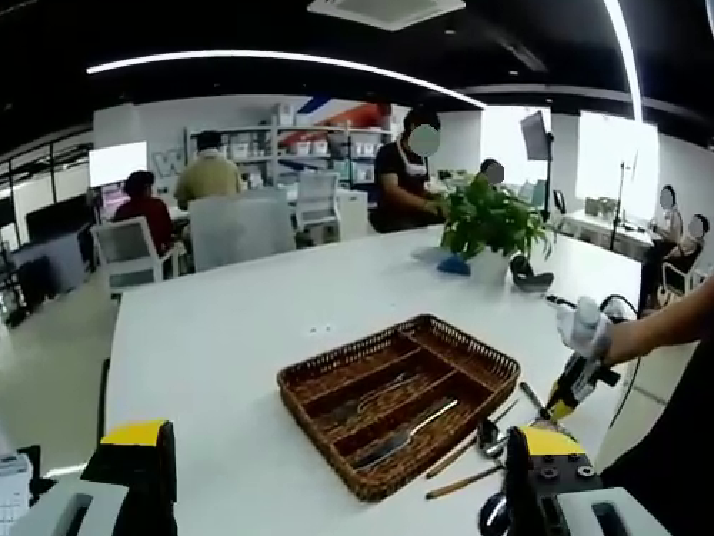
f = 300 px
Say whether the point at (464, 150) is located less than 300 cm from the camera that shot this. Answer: No.
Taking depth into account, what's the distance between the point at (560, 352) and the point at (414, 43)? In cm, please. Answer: 419.2 cm.
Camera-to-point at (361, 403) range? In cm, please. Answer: 44.4 cm.
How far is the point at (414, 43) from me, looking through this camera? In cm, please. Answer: 320.4 cm.
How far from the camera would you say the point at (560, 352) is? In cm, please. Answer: 54.7 cm.
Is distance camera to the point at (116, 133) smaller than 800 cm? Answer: Yes.
